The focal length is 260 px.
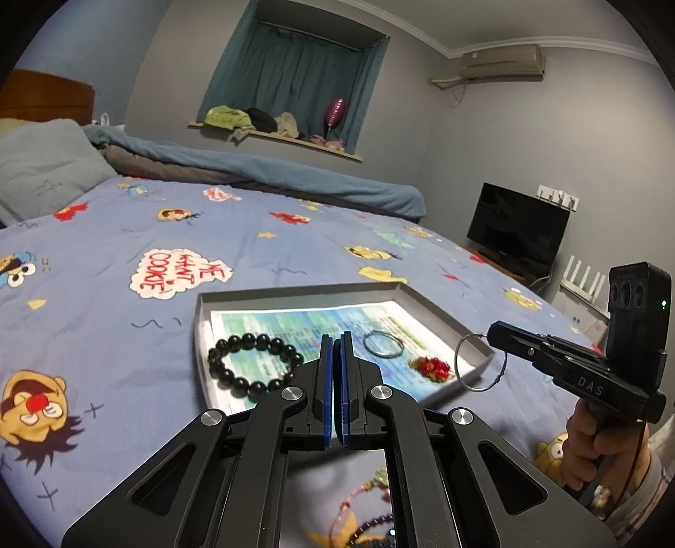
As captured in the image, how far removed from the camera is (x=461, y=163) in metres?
1.956

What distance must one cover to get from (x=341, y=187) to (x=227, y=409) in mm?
1141

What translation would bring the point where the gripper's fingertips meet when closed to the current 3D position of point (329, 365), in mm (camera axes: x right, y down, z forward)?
(-3, -2, -36)

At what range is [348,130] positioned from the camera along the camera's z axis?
2.219 metres

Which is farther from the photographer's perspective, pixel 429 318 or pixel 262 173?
pixel 262 173

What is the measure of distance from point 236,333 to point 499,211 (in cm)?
175.6

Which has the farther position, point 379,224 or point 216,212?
point 379,224

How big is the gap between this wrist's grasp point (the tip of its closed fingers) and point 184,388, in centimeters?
14.0

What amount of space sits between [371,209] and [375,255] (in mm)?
672

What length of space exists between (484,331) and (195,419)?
42.9 centimetres

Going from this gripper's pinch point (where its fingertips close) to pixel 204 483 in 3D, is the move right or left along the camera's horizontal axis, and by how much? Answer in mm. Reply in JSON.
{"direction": "left", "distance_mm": 31}

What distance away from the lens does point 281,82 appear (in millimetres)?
2119

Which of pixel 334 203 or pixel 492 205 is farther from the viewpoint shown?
pixel 492 205

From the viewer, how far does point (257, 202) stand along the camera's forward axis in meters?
0.842

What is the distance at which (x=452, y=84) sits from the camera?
6.411 ft

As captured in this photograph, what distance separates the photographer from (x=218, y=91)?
162.6cm

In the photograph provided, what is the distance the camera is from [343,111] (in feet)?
7.685

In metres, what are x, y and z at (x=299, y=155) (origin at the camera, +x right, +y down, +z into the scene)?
(-0.334, -1.082, 2.091)

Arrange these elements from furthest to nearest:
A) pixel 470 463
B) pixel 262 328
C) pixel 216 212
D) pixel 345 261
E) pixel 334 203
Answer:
pixel 334 203 → pixel 216 212 → pixel 345 261 → pixel 262 328 → pixel 470 463

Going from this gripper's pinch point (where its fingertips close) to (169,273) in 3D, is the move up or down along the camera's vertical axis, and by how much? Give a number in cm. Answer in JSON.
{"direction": "up", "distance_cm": 4.2}

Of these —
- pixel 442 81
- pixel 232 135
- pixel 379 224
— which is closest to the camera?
pixel 379 224

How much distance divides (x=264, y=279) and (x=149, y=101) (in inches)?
90.29

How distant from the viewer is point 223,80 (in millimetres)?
1601

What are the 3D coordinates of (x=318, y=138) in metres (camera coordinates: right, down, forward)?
(-0.200, -1.447, 2.402)

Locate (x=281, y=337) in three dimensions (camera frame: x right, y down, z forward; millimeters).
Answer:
(-59, 62, 265)

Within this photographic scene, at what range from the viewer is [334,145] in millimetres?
2274

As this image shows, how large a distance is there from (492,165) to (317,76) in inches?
80.54
